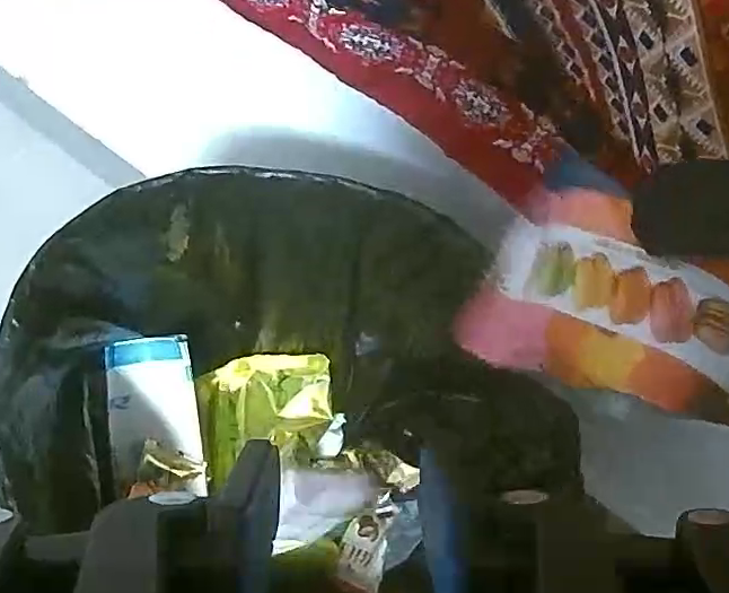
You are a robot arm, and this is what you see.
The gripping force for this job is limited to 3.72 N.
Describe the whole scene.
A rounded container lined in black holds a white and blue carton, a shiny yellow-green packet and assorted wrappers. To its right is a colorful package with a row of macaron-like treats pictured on it, and a patterned red cloth or rug lies at the upper right. Dark gripper parts show along the bottom edge.
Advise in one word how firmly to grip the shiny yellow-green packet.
Gently
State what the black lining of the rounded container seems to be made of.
Thin plastic, like a bag
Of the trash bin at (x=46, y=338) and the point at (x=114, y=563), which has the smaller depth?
The point at (x=114, y=563)
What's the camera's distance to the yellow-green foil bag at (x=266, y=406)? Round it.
About 53 centimetres
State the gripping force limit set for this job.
The gripping force limit is 3.72 N.
